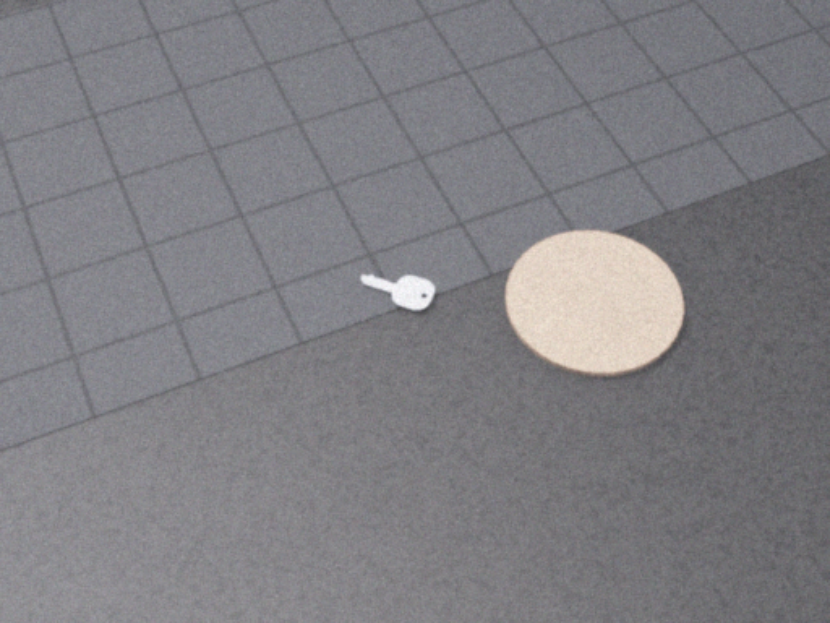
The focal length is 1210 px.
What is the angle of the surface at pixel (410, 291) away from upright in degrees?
about 90°

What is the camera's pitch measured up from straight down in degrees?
about 36°

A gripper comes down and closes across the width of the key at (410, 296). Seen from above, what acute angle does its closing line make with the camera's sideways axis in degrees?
about 69°

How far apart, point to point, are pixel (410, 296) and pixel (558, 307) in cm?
about 8 centimetres

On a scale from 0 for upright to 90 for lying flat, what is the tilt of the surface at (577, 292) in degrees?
about 90°

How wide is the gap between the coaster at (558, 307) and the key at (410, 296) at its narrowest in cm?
about 4 centimetres

